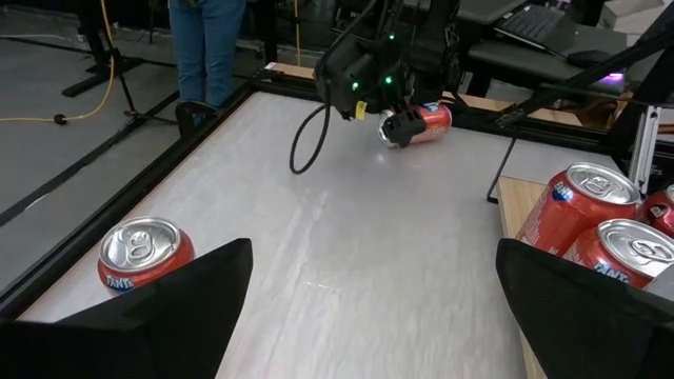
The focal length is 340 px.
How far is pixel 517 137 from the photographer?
65.9cm

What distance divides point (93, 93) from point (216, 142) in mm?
2397

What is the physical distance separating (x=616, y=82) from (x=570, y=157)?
0.255m

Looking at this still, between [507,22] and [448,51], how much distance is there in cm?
55.0

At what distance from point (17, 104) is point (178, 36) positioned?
4.526 ft

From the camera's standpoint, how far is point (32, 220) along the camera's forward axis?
1461 millimetres

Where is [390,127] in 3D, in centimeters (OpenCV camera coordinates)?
(7.1, -9.2, 48.5)

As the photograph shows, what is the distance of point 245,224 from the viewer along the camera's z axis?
0.435m

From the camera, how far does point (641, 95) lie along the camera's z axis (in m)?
0.570

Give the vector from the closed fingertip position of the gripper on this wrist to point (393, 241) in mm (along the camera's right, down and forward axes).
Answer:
(58, 43, 326)

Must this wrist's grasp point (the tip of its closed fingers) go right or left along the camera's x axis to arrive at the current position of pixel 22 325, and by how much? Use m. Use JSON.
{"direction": "left", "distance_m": 0.046}

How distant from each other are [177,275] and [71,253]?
1.274 feet

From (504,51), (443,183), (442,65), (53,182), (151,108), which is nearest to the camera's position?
(443,183)

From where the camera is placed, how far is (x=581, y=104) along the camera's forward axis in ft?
2.907

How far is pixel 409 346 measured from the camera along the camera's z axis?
13.10 inches

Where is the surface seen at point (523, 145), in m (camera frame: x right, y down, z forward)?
(0.348, -0.089, 0.641)

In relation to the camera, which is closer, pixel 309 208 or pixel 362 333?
pixel 362 333

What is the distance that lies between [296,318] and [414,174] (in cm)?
30.3

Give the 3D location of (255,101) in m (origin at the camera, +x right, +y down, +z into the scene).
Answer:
(-0.170, -0.183, 0.682)

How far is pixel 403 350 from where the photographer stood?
0.330 meters

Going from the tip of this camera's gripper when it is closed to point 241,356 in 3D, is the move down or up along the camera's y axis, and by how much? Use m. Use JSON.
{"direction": "down", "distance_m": 0.132}

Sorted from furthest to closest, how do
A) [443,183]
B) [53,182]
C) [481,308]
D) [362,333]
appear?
[53,182], [443,183], [481,308], [362,333]

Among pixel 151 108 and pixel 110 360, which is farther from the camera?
pixel 151 108

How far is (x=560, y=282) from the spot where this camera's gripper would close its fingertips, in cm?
5.2

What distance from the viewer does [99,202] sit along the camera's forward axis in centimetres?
155.9

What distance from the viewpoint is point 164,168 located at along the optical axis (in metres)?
0.490

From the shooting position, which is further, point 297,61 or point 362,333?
point 297,61
